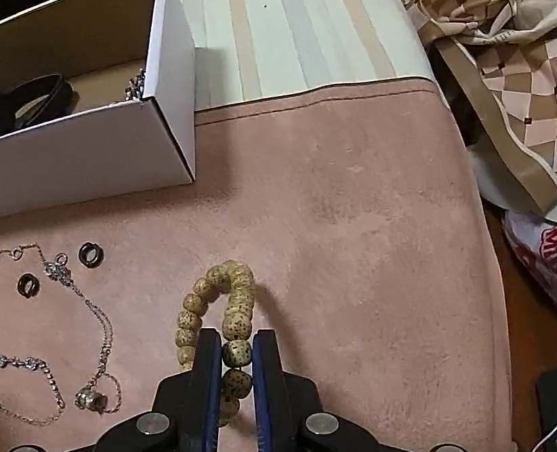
Q1. If you measured from the camera, would the spot at 307,291 or the spot at 545,287 be closer?
A1. the spot at 307,291

Q2. What's the distance between the spot at 307,291 and the spot at 545,287? Use cm.
A2. roughly 54.7 centimeters

Q3. How much depth separates the spot at 259,245 from the spot at 321,76? Use cm.
A3. roughly 4.4 centimeters

Q4. Which one is closer up, the spot at 138,17 or the spot at 372,346?
A4. the spot at 372,346

Q5. is the camera less than 13 centimeters away from the spot at 5,28
(yes/no)
A5. no

